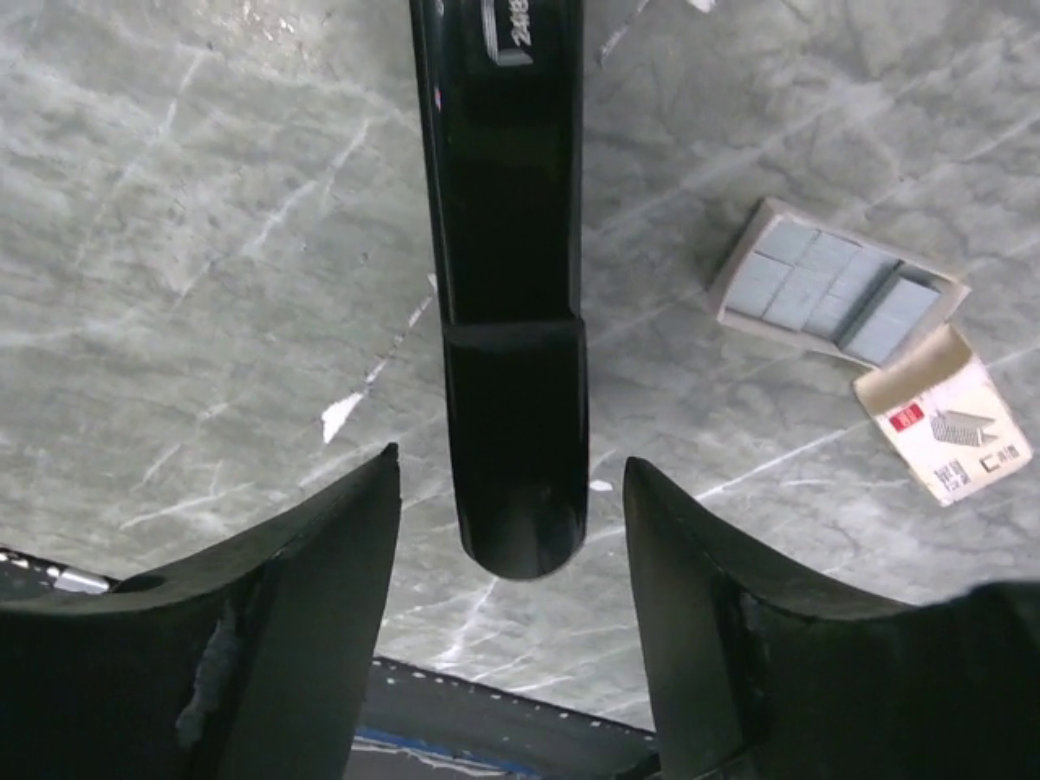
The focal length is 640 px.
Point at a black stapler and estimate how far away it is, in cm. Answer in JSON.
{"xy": [504, 277], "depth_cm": 11.4}
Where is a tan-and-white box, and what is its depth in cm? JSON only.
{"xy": [946, 426], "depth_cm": 18.5}
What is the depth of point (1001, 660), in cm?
3.3
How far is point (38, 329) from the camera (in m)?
0.163
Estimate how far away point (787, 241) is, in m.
0.153
